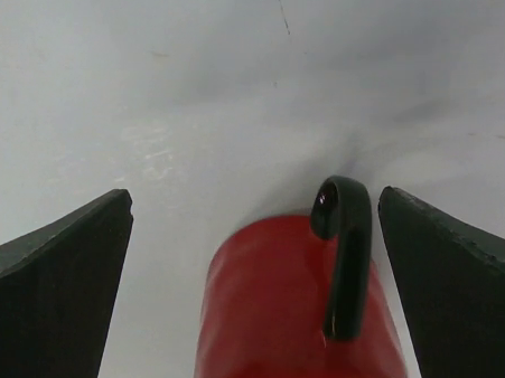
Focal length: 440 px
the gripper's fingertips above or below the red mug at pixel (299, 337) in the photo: above
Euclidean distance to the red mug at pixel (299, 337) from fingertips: 4.9 cm
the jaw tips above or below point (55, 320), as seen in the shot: above
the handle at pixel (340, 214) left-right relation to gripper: right
